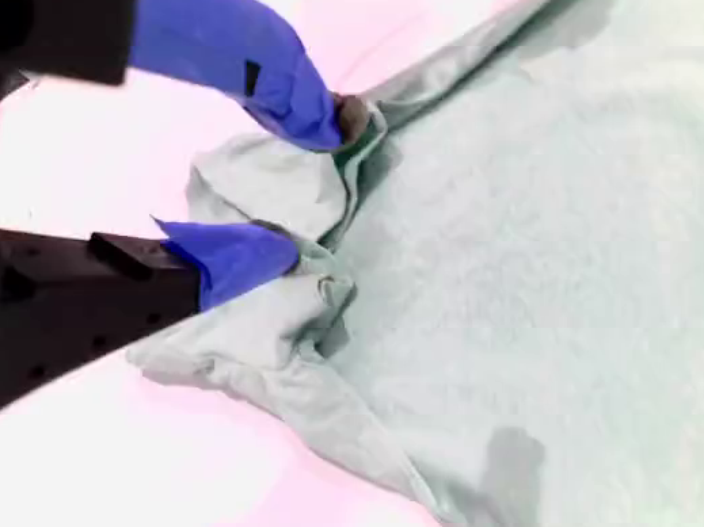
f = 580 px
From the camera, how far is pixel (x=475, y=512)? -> around 14.8 centimeters
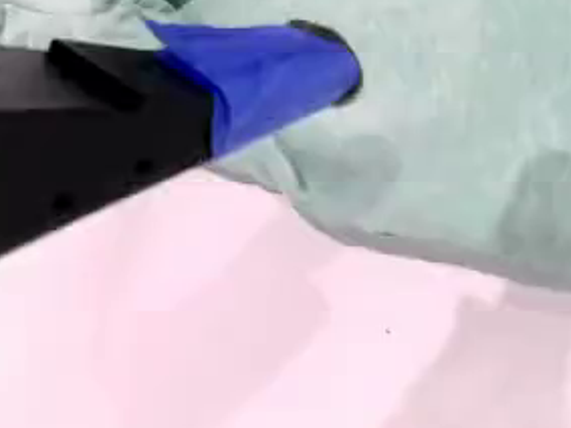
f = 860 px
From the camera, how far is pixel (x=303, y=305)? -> around 18.3 centimeters
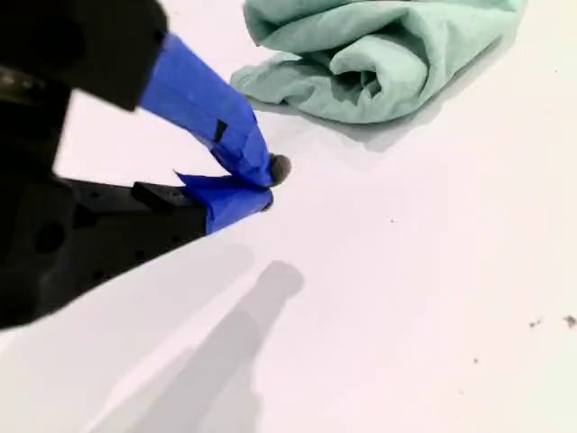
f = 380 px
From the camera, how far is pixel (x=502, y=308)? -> around 10.9 centimeters
